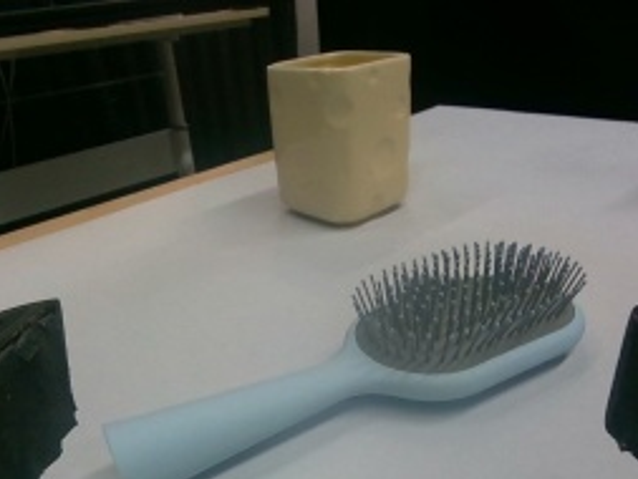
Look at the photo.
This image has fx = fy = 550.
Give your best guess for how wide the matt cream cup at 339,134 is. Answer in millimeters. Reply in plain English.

I'd estimate 101 millimetres.

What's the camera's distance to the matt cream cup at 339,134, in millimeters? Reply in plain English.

The depth is 370 millimetres.

